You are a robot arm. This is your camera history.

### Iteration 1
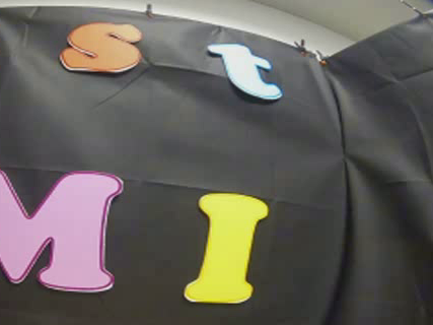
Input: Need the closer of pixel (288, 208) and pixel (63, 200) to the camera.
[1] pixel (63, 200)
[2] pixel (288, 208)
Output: 1
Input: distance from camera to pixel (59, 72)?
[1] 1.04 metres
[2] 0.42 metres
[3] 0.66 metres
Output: 3

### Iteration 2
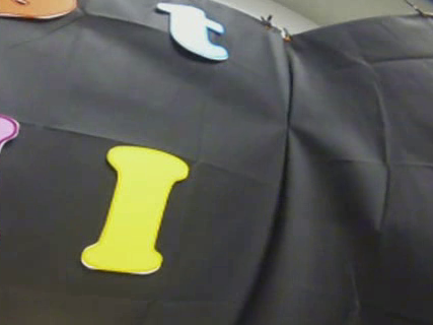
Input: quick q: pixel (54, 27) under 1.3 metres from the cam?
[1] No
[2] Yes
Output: 2
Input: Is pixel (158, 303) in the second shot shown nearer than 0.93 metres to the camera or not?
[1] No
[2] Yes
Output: 2

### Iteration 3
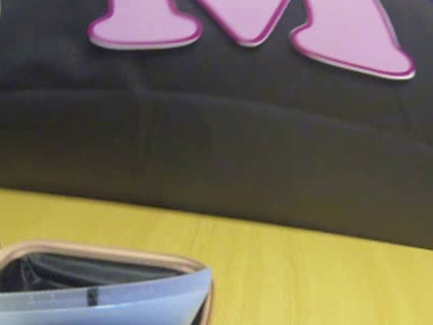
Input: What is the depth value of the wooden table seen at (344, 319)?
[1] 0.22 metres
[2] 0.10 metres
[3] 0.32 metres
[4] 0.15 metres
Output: 3
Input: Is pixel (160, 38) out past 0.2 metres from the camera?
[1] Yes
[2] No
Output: 1
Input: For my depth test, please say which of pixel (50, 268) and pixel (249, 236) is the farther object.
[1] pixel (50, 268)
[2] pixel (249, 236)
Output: 2

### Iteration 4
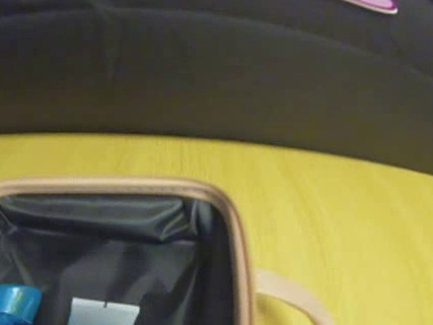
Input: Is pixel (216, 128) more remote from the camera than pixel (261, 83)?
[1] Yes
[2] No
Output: 1
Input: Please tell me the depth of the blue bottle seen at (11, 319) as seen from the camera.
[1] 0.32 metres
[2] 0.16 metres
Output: 2

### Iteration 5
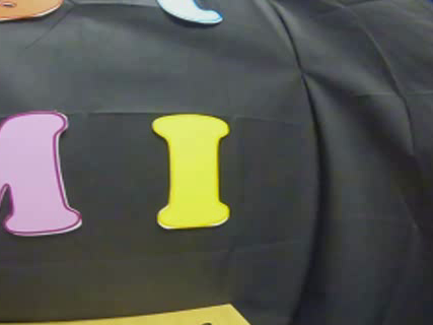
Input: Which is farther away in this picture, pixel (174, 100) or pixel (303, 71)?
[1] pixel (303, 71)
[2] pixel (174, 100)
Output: 1
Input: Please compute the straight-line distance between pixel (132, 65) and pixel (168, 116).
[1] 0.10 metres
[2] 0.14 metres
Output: 2
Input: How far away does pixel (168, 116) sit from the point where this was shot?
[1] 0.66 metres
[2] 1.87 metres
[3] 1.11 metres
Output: 1
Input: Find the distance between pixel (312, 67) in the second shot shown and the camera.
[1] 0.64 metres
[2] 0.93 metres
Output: 2

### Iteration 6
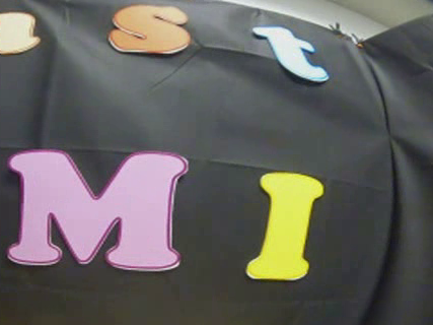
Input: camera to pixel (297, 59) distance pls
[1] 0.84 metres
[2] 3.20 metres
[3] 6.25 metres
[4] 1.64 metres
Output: 1
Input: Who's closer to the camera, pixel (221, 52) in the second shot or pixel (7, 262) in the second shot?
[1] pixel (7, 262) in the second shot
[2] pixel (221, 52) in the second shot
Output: 1
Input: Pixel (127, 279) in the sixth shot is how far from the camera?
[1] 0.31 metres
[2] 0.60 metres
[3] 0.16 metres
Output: 2
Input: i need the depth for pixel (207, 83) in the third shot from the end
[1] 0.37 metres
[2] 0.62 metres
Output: 1
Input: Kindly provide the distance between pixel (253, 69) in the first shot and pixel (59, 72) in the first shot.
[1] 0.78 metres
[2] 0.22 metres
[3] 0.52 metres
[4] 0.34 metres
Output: 3
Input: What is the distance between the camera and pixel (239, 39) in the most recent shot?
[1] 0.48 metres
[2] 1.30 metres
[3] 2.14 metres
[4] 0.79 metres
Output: 4
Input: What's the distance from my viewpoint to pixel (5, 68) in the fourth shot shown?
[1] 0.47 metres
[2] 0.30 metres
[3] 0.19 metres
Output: 2
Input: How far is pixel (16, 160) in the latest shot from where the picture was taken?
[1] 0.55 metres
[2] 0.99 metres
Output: 1
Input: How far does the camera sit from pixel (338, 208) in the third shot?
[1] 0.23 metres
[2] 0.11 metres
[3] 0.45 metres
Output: 3
